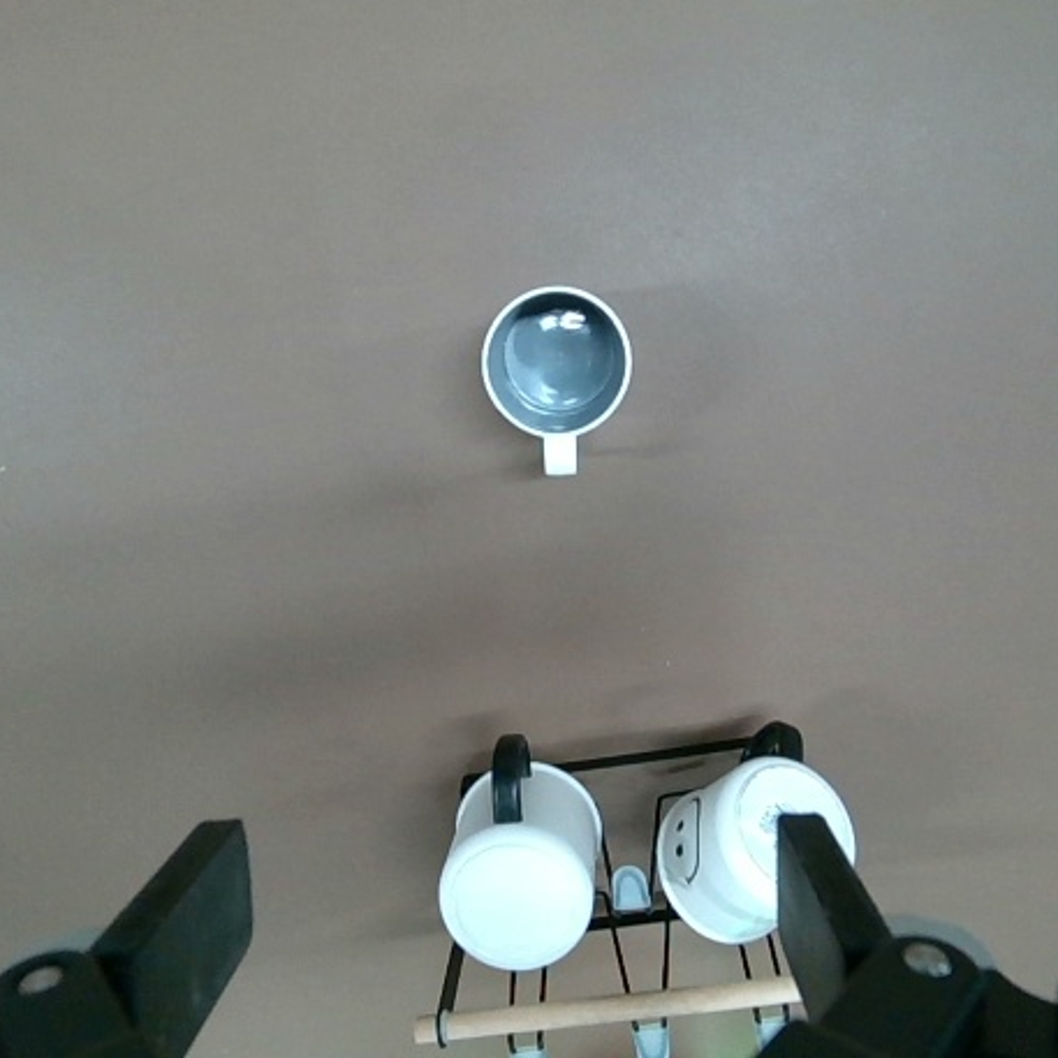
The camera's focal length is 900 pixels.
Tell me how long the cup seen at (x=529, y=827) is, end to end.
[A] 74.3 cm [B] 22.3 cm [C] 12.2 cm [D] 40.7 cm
C
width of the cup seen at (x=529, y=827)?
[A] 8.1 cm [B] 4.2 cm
A
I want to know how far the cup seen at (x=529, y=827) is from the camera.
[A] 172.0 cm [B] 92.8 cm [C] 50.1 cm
C
